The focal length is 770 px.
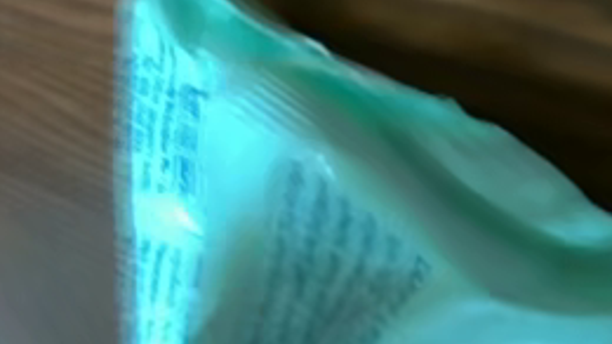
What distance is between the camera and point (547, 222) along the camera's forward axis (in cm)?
7.4

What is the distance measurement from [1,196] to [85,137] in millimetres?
55

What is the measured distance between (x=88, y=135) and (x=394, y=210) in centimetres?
10.6

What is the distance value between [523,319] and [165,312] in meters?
0.052

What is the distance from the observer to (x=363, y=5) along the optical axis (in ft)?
0.335

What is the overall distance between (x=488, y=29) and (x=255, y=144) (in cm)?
3.2

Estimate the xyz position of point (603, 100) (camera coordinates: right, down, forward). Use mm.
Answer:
(34, -8, 83)

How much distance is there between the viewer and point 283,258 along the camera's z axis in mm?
85

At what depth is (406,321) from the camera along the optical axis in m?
0.079

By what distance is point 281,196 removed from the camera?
3.25 inches

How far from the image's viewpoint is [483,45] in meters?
0.092

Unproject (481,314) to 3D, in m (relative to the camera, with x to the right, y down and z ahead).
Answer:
(0.017, 0.014, 0.074)

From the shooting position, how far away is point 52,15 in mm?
157

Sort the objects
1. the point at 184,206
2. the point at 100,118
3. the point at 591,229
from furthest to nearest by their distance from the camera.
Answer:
the point at 100,118 → the point at 184,206 → the point at 591,229

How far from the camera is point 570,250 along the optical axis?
0.073 meters

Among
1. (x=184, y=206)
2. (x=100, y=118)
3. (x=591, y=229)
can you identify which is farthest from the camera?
(x=100, y=118)

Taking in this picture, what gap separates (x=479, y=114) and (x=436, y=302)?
0.030 meters

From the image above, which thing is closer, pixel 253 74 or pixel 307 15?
pixel 253 74

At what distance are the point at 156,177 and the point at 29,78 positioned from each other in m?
0.087

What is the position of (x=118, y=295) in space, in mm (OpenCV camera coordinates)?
(-43, 29, 184)

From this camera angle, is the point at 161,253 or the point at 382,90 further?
the point at 161,253

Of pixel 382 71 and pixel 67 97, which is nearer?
pixel 382 71

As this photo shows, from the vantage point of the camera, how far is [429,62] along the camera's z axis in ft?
0.321
